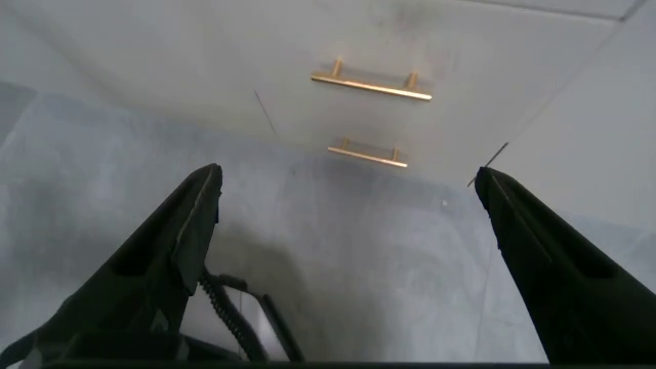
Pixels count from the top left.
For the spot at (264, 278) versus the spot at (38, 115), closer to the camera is the spot at (264, 278).
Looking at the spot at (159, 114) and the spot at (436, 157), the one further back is the spot at (159, 114).
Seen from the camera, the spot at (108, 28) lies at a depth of 20.3 inches.
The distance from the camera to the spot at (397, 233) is 30.8 inches.
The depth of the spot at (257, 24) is 16.3 inches.
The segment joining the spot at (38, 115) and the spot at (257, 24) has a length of 37.8 inches.
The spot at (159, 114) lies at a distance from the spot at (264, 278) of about 18.4 inches.
